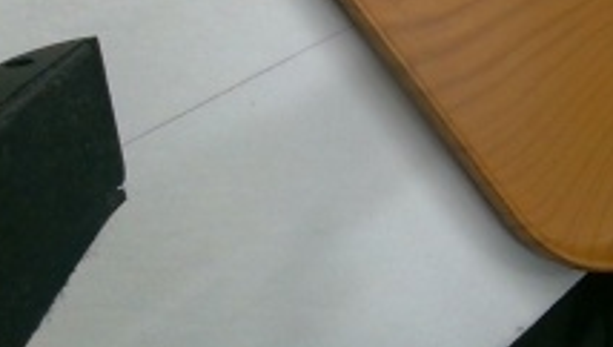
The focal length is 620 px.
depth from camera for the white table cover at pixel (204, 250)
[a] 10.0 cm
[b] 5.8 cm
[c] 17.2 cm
c
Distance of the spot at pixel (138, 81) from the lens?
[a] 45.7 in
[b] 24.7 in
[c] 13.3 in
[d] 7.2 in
d
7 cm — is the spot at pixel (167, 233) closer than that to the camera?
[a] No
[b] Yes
a
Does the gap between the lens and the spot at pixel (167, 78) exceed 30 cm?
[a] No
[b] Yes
a
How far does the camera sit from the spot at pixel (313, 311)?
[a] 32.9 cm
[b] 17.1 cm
b
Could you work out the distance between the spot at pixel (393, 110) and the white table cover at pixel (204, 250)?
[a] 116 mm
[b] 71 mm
b
